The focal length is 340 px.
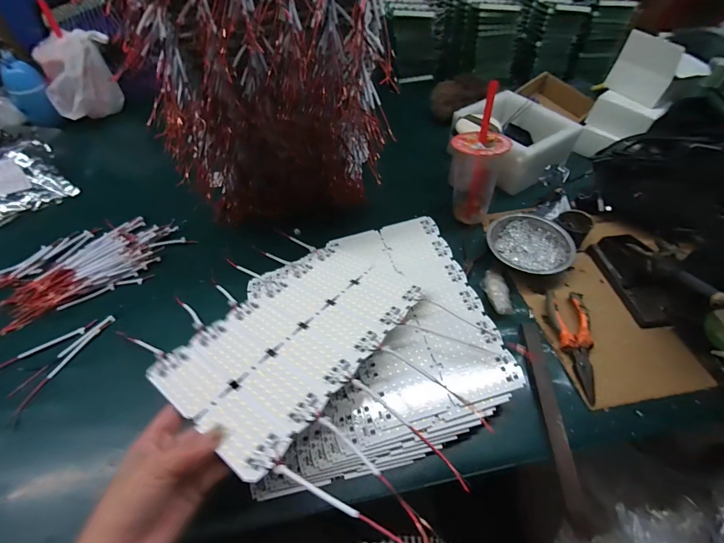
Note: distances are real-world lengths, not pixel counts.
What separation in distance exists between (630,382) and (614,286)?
0.149 metres

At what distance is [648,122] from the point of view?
641mm

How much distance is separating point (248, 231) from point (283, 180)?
104mm

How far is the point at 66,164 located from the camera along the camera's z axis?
0.842 meters

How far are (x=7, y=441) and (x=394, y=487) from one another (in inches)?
17.20

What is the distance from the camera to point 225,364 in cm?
37.3

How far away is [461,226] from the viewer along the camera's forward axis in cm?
62.7

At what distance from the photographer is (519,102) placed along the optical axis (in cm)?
71.4

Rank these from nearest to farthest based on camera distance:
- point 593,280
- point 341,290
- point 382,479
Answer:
point 382,479 → point 341,290 → point 593,280

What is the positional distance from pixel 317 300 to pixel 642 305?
463mm

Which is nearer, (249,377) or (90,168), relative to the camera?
(249,377)

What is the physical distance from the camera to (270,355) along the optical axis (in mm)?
381

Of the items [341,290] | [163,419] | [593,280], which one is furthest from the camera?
[593,280]

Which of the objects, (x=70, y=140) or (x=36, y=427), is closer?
(x=36, y=427)

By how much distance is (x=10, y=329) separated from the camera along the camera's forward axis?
47.0 cm

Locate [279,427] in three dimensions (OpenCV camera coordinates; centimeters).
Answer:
(-7.7, 14.5, 31.7)

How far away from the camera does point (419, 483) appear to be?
36.5 cm

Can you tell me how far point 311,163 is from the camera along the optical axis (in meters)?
0.564

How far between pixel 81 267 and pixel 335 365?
1.449 feet

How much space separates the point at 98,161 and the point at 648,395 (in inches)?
47.74

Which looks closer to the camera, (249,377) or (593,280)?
(249,377)

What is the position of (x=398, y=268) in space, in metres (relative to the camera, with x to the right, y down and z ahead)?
(0.055, -0.005, 0.510)

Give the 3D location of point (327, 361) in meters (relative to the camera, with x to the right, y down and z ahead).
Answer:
(-0.037, 0.098, 0.371)
